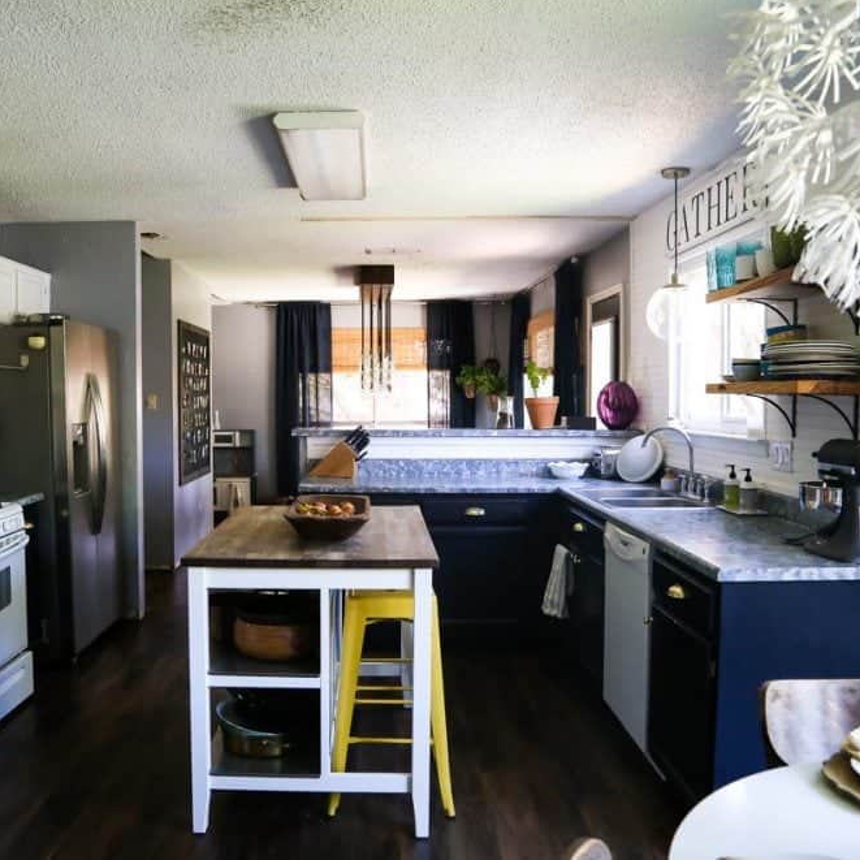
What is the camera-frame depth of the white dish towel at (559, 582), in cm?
339.1
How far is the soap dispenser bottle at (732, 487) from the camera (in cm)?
297.7
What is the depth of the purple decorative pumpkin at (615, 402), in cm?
424.2
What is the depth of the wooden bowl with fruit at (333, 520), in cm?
233.8
